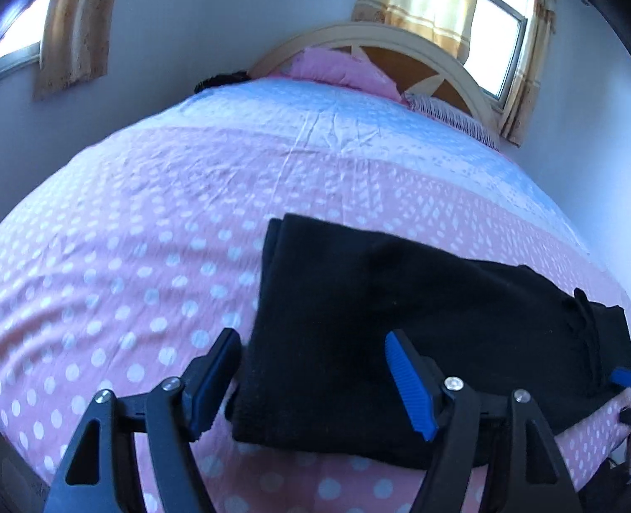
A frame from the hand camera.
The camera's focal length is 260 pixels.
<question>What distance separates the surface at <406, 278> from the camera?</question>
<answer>approx. 5.3in</answer>
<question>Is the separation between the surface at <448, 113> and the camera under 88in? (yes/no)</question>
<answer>yes</answer>
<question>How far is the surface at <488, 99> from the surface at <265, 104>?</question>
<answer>approx. 72.6in</answer>
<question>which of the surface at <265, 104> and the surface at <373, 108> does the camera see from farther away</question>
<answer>the surface at <373, 108></answer>
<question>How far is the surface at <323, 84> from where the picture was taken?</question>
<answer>approx. 41.0in</answer>
